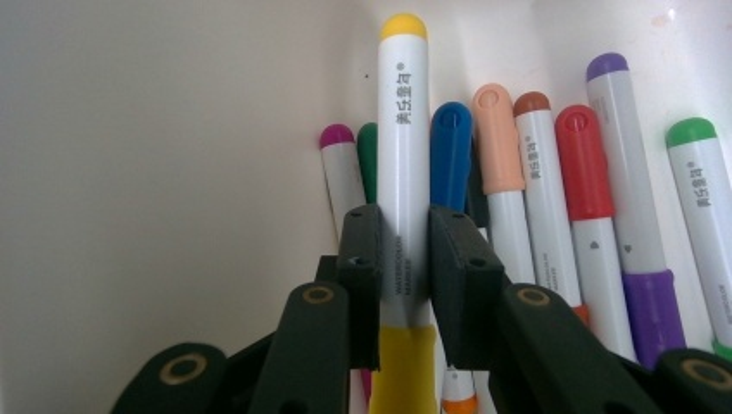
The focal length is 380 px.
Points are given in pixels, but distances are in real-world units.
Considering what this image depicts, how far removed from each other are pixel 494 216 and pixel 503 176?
1.7 centimetres

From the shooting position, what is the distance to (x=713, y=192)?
142mm

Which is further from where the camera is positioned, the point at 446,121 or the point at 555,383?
the point at 446,121

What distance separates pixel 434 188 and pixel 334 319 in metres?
0.098

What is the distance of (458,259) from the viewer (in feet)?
0.248

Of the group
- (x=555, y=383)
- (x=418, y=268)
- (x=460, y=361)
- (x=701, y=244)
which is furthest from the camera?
(x=701, y=244)

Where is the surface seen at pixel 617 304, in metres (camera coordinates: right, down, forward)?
(0.098, 0.038, 0.145)

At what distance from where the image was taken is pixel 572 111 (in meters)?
0.151

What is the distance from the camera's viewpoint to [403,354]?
0.092 metres

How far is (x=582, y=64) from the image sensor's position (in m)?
0.161

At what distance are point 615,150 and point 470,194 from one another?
5.8 centimetres

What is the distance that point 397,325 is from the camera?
0.093m

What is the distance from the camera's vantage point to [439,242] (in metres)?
0.091

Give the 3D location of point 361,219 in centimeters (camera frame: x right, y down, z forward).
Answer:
(-0.1, 0.3, 9.5)

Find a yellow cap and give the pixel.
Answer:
[404,368]

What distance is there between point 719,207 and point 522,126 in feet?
0.256

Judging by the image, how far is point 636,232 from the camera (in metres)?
0.144

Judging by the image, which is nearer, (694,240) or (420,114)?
(420,114)
